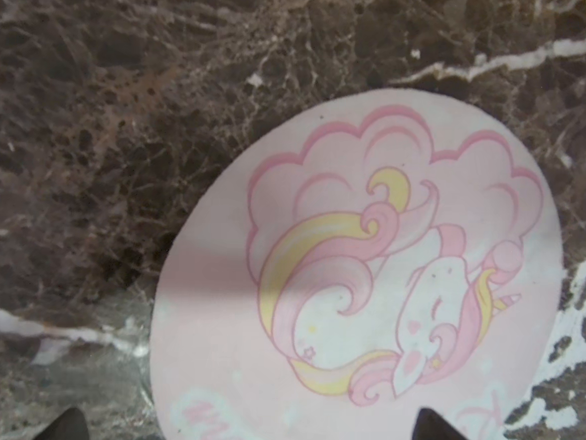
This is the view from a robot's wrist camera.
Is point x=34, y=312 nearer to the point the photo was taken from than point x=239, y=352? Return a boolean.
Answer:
true
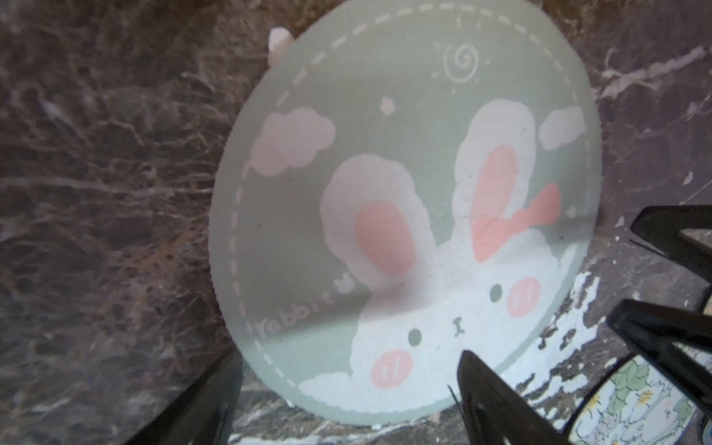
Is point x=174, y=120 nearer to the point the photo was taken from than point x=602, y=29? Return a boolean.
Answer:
true
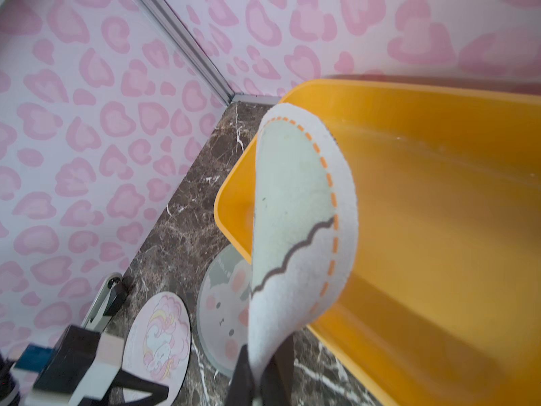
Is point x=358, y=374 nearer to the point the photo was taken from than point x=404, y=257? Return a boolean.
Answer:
true
